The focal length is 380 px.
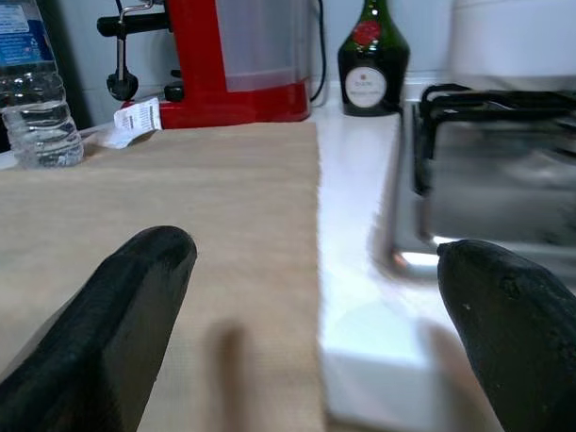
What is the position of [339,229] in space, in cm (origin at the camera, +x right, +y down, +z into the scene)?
(2.8, 0.8, 20.5)

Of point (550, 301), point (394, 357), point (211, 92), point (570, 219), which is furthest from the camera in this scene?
point (211, 92)

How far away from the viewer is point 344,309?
0.15 meters

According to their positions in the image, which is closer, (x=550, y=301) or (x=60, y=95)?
(x=550, y=301)

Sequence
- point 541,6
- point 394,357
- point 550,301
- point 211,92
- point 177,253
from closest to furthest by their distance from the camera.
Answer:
1. point 550,301
2. point 177,253
3. point 394,357
4. point 541,6
5. point 211,92

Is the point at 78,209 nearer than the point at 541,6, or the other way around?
the point at 78,209

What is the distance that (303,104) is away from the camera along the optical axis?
53.5 centimetres

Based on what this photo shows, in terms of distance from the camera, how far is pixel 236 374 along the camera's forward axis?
13.5 centimetres

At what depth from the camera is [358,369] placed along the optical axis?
0.13 meters

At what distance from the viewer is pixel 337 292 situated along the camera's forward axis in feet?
0.51

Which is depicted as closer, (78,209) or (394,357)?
(394,357)

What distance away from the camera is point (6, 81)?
1.135ft

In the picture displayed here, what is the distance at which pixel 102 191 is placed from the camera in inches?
11.69

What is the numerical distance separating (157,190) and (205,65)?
0.806ft

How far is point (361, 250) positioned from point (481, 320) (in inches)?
3.98

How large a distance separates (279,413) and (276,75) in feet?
1.46

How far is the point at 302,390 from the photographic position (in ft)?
0.42

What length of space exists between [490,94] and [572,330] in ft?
1.28

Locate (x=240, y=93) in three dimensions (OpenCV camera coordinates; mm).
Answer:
(-60, -155, 481)

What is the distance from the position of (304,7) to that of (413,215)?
42.0cm

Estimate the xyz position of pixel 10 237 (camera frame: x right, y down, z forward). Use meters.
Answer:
(-0.170, 0.013, 0.231)

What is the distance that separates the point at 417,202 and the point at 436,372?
0.339 ft

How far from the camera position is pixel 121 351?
6.3cm
